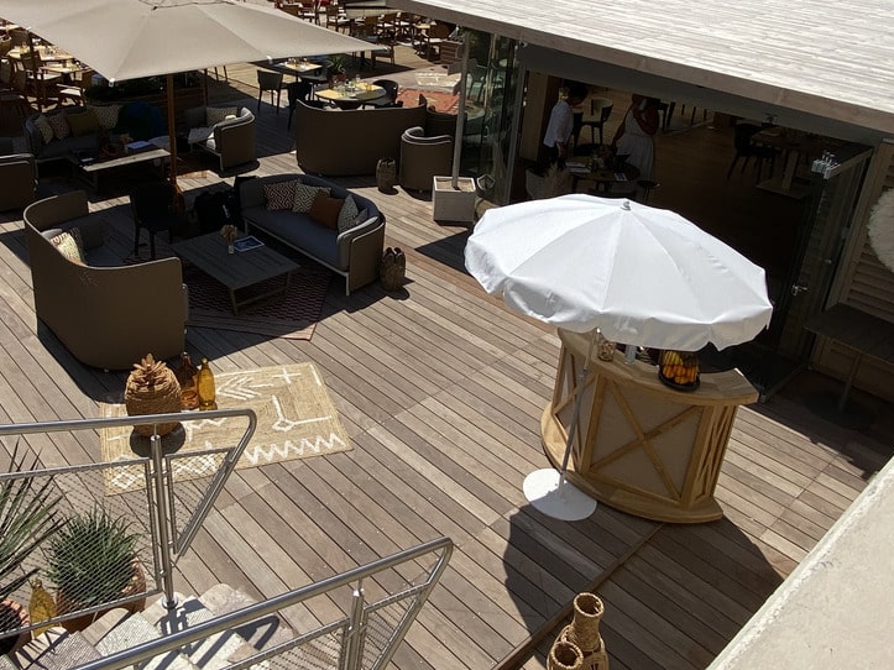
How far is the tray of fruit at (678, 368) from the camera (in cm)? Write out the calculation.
Opposite edges: (657, 372), (700, 372)
Physical span ≈ 27.2 cm
Apparent span = 700 - 657 = 43 px
Focal length ≈ 740 px
Distance = focal length * physical span / apparent span = 740 * 27.2 / 43 = 468.1 cm
